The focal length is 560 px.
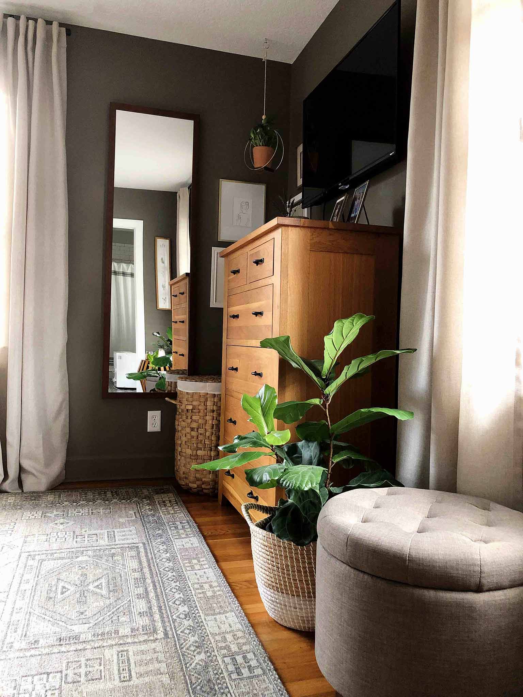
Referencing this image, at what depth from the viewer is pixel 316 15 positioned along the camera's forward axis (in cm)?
299

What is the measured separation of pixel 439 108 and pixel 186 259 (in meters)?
1.90

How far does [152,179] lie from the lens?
3283 mm

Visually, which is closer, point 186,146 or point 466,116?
point 466,116

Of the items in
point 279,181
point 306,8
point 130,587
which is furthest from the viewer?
point 279,181

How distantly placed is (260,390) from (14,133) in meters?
2.21

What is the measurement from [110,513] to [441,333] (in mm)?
1772

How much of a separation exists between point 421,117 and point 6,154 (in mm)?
2231

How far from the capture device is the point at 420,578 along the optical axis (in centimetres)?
105

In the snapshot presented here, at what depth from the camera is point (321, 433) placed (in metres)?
1.71

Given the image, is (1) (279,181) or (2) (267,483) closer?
(2) (267,483)

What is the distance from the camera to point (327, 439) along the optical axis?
172cm

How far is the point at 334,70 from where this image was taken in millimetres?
2537

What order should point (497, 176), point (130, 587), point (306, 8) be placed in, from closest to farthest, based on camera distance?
point (497, 176)
point (130, 587)
point (306, 8)

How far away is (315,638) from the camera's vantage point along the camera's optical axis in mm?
1369

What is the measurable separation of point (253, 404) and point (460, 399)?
23.7 inches

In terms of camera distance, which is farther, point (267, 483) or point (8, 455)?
point (8, 455)

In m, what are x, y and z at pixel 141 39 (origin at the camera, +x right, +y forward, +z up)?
(-0.71, 3.28, 1.81)

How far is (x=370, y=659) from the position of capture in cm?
111

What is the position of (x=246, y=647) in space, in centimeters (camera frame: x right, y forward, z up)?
(-4, 153, -82)

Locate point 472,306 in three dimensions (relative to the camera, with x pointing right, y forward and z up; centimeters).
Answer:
(59, 156, 12)

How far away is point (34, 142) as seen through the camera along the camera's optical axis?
118 inches

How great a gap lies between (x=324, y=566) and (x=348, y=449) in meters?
0.55
